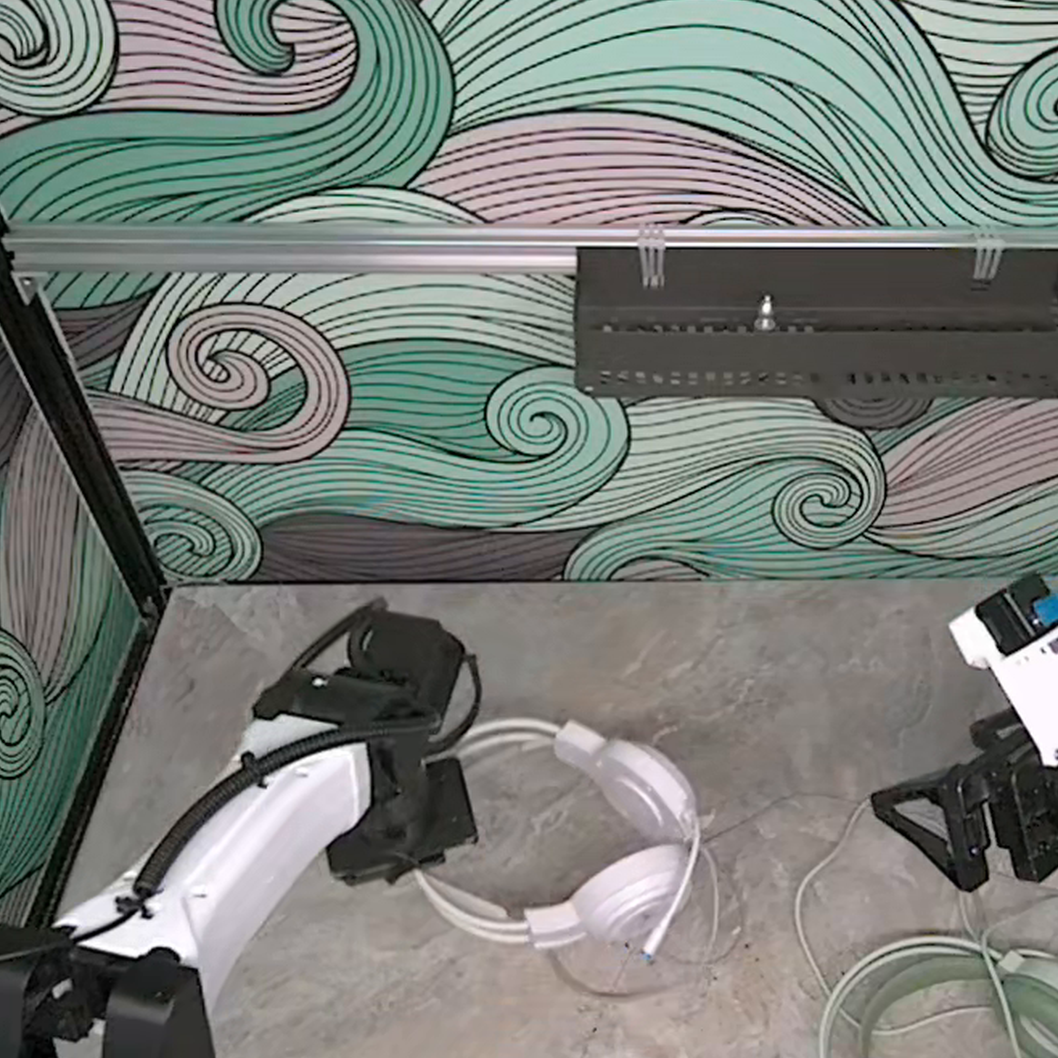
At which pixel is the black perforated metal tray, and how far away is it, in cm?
(754, 322), 93.0 cm
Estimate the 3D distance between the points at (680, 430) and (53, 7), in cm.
59.8
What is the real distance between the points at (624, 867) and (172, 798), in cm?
49.4
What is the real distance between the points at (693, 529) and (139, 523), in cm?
57.9
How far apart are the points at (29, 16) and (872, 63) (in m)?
0.63
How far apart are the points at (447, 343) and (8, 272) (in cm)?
36.6
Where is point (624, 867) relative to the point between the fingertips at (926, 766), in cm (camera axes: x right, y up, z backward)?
-18.3, -8.1, -13.3
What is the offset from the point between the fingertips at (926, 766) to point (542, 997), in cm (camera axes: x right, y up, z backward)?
-25.2, -20.6, -25.5
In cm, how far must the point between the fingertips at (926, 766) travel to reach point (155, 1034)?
43.9
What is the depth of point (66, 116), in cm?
91.0
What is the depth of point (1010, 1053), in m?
0.90
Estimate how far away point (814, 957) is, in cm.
96.4
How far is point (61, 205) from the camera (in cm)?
96.9
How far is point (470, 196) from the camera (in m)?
0.97
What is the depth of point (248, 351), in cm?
108.2
